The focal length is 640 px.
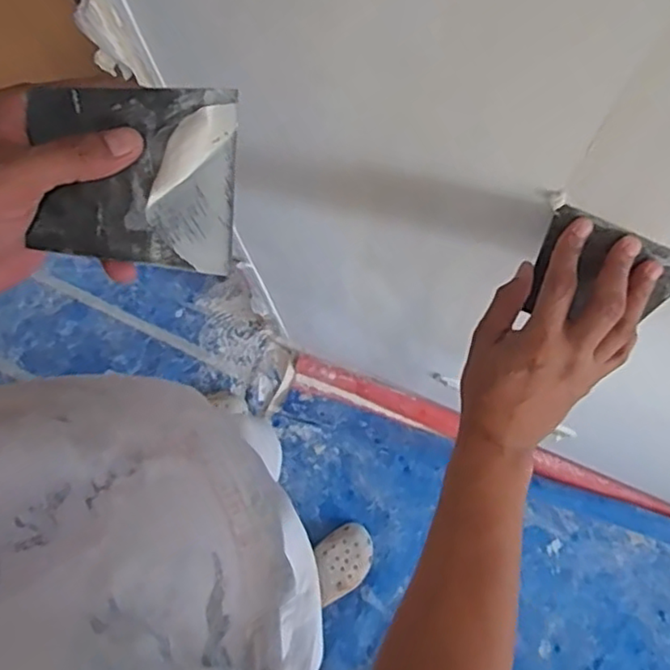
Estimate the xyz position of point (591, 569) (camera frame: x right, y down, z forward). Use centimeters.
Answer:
(57.2, 51.8, 143.8)

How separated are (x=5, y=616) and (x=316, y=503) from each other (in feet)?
4.101

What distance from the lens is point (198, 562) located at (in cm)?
38.5

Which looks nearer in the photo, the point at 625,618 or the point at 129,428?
the point at 129,428

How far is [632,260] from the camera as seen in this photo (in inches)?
16.56

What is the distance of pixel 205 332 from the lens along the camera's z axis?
1.582m

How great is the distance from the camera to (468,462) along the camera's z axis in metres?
0.464

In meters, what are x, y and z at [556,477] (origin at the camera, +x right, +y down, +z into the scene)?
(0.505, 0.322, 1.459)

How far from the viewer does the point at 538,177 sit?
41.3cm

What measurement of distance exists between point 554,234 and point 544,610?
4.056 feet

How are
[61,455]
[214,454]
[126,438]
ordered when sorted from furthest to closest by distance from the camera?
[214,454] → [126,438] → [61,455]

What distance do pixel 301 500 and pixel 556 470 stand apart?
58.2cm

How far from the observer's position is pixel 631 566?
1.433 meters

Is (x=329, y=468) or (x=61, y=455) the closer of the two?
(x=61, y=455)

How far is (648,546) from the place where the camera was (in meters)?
1.431

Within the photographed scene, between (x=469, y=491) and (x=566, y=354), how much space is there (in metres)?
0.117

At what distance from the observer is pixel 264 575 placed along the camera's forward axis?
0.448 meters

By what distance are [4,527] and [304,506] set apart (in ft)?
4.013

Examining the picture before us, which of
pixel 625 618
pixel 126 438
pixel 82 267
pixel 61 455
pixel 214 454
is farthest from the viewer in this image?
pixel 82 267

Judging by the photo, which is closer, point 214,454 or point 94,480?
point 94,480

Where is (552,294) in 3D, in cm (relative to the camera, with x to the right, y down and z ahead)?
(14.8, -2.8, 42.7)

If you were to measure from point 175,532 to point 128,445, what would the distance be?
0.189 feet

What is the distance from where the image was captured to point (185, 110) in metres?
0.330
